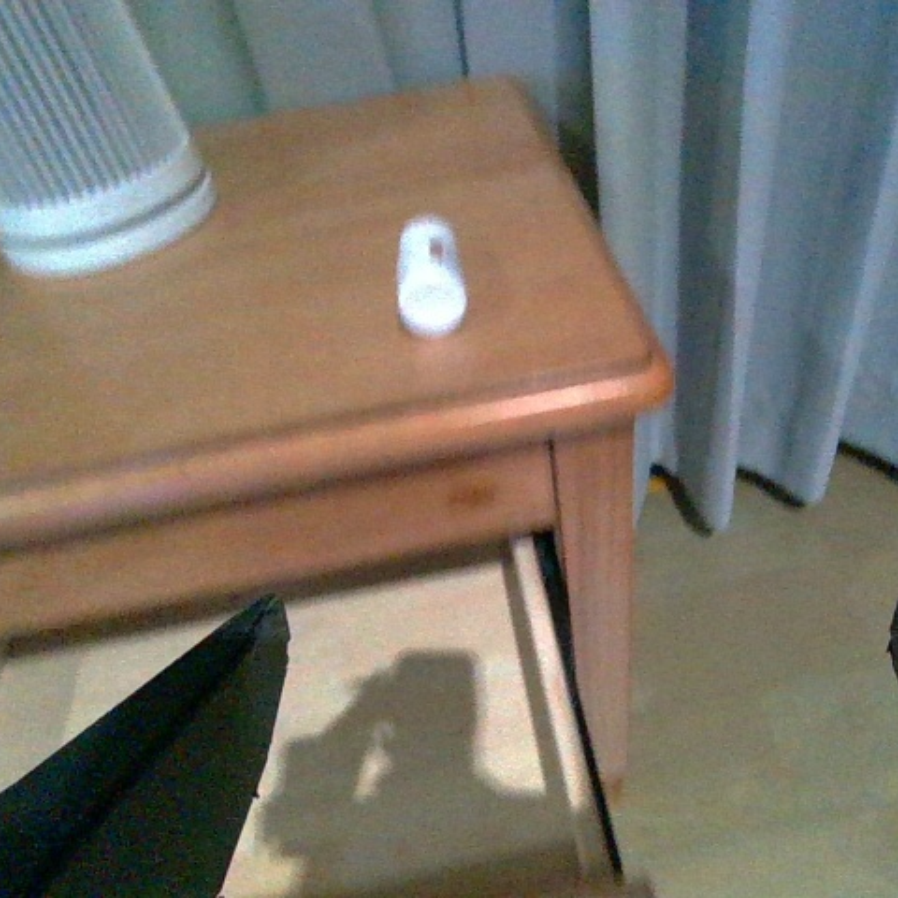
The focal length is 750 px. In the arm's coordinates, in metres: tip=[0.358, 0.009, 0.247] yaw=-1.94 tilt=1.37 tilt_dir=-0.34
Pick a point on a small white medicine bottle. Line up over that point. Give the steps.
Small white medicine bottle: pixel (427, 279)
Spot straight below the gripper: (627, 892)
Error right in the image ~ -0.062 m
Error up in the image ~ 0.235 m
Image right, in the arm's axes = (cos(yaw), sin(yaw)) = (cos(-1.94), sin(-1.94)) = (-0.361, -0.933)
Image up, in the arm's axes = (-sin(yaw), cos(yaw)) = (0.933, -0.361)
Move = error right * image right + error up * image up = -0.062 * (-0.361, -0.933) + 0.235 * (0.933, -0.361) = (0.242, -0.027) m
New position = tip + move = (0.358, 0.009) + (0.242, -0.027) = (0.600, -0.018) m
Distance to move = sqrt(0.242**2 + (-0.027)**2) = 0.244 m
Lined up before moving (within 0.02 m)? 0.244 >= 0.02, so no
